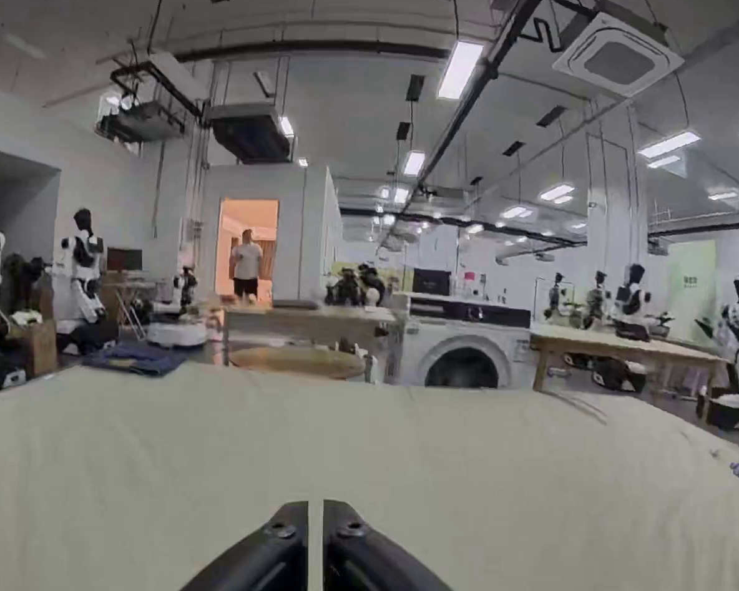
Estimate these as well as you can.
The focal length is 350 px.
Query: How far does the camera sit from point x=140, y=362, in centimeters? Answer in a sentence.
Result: The camera is separated from point x=140, y=362 by 82.3 cm.
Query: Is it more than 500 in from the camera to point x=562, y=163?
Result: No.
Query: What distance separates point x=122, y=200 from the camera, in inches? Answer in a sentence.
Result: Relative to the camera, point x=122, y=200 sits at a depth of 184.3 in.
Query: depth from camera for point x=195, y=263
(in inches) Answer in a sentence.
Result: Point x=195, y=263 lies at roughly 236.8 in from the camera.
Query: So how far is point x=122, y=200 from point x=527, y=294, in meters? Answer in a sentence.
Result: Measured point to point, point x=122, y=200 and point x=527, y=294 are 8.215 m apart.
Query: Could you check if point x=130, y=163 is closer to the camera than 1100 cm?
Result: Yes.
